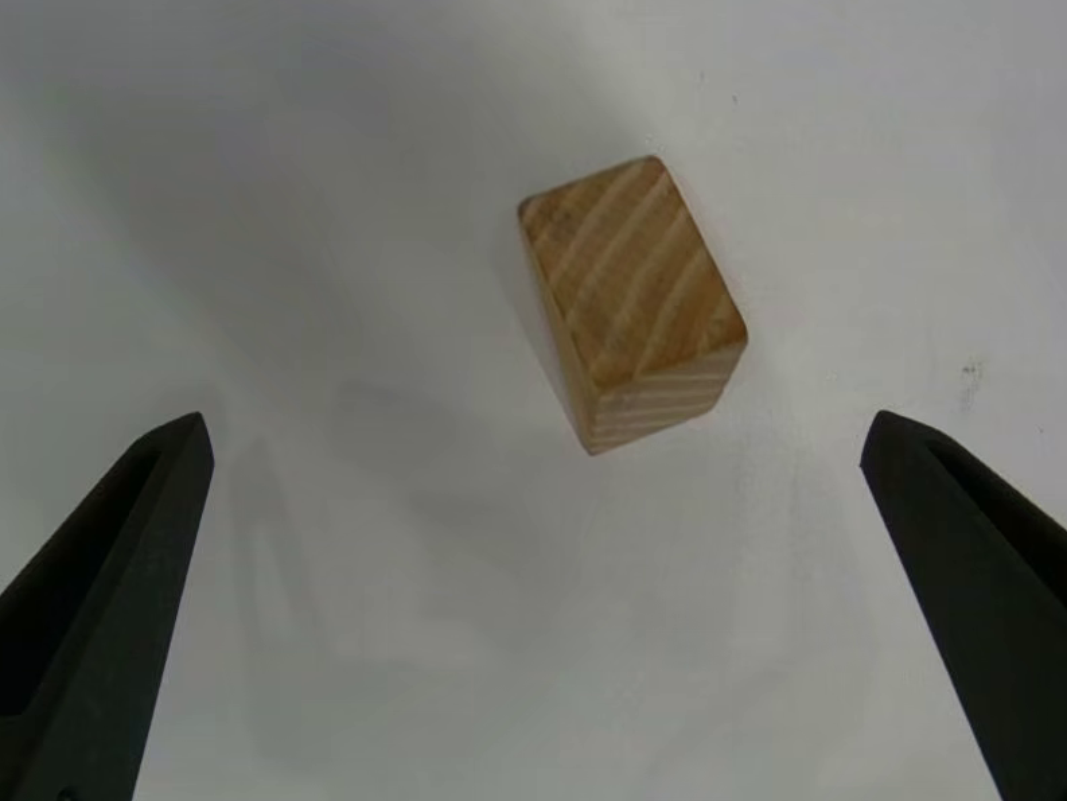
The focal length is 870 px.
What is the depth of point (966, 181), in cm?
15.2
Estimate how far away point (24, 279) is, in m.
0.130
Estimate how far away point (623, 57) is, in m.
0.132
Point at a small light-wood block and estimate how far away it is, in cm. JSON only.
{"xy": [650, 330], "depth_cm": 13.2}
